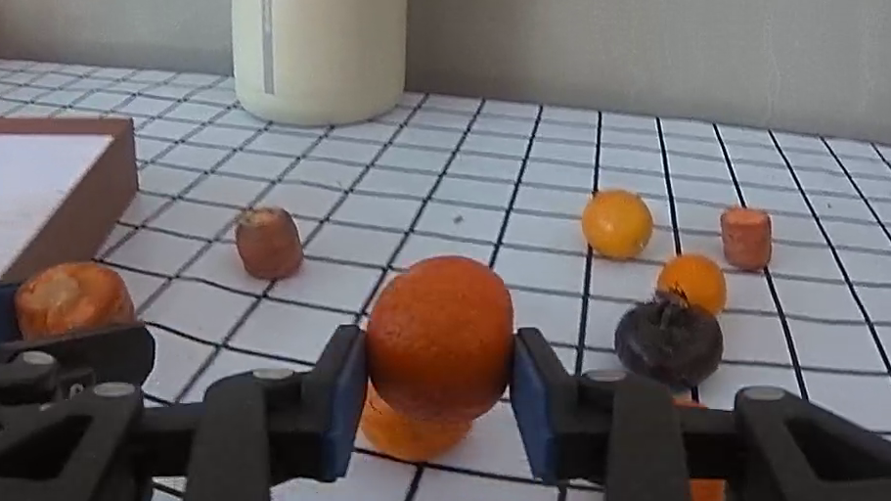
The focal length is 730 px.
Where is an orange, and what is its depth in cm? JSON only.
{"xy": [440, 337], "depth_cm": 13.4}
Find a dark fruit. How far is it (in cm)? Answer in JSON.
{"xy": [668, 341], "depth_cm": 25.8}
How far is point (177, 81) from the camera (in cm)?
62.3
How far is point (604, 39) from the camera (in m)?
0.588
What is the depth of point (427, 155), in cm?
48.3
